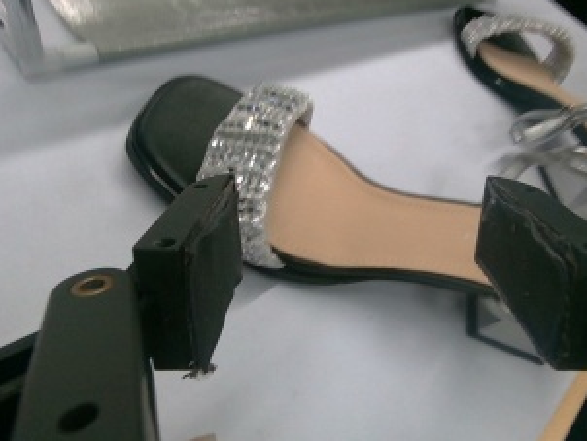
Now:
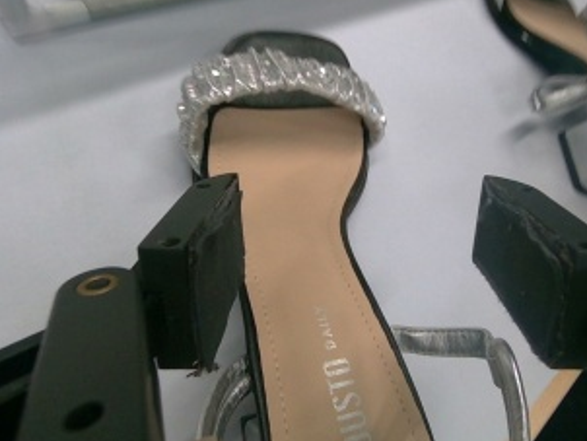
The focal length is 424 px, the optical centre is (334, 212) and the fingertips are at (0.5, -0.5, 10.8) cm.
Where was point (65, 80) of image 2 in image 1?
[73, 114]
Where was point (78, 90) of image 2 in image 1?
[86, 122]
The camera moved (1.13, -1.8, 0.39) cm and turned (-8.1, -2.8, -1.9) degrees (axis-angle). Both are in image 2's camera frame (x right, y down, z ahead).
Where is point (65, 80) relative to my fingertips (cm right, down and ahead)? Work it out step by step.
Match in image 1: (73, 114)
Lens distortion: small
Without the rotation = (73, 114) rotated by (8.1, 2.8, 1.9) degrees = (94, 44)
Parallax in y = 44 - 80 = -36 px
Pixels from centre = 44 - 212 = -168 px
Depth = (focal length · move down - pixels from centre · move ahead) / parallax = (424 · (-1.8) - (-168) · 0.39) / (-36) = (-763.2 - (-65.52)) / (-36) = -697.68 / (-36) = 19.4 cm
Right of the camera ≈ -12.5 cm
Down from the camera ≈ -6.1 cm
From the fingertips = (right, down, depth) - fingertips = (-12.5, -6.1, 19.4) - (0.5, -0.5, 10.8) = (-13.0, -5.6, 8.6) cm
Between the fingers? no
